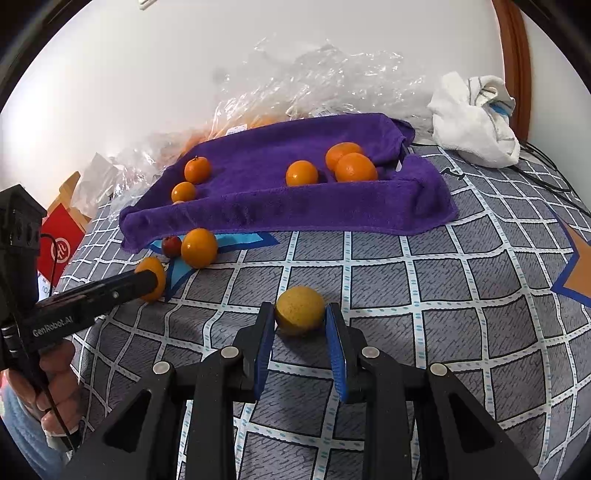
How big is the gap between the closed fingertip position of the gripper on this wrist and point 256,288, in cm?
4.5

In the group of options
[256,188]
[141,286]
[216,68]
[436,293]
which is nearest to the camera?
[436,293]

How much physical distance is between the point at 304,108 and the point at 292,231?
0.945 ft

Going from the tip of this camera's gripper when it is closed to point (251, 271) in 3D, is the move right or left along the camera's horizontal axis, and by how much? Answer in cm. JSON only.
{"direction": "left", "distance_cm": 3.8}

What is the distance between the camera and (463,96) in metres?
0.184

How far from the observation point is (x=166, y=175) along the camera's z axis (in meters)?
0.294

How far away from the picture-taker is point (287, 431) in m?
0.086

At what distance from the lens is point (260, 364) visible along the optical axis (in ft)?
0.253

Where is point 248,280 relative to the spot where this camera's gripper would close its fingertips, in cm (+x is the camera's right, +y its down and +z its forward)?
(-3.9, -1.5, 3.5)

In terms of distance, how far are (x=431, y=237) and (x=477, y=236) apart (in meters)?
0.041

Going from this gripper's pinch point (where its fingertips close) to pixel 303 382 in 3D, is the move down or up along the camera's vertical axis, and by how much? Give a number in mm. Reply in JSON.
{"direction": "down", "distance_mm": 32}

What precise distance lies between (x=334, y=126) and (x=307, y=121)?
42mm

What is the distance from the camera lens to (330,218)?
0.175m

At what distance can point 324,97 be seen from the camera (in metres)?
0.342

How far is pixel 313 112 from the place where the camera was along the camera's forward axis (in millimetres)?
330

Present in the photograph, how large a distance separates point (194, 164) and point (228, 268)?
195 mm

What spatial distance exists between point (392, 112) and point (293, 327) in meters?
0.395

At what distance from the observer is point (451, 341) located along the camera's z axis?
9.6 centimetres

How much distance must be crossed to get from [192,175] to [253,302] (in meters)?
0.229

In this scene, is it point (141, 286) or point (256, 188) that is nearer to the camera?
point (141, 286)

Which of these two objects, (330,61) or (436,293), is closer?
(436,293)

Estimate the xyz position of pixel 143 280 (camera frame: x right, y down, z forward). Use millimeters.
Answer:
(-120, 22, 144)

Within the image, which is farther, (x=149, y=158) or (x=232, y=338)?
(x=149, y=158)

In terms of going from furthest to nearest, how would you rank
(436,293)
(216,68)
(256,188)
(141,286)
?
(216,68) → (256,188) → (141,286) → (436,293)

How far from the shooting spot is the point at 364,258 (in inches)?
6.08

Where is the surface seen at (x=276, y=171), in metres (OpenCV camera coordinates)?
(-0.028, -0.098, 0.266)

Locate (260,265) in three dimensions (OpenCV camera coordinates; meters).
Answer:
(-0.030, 0.010, 0.172)
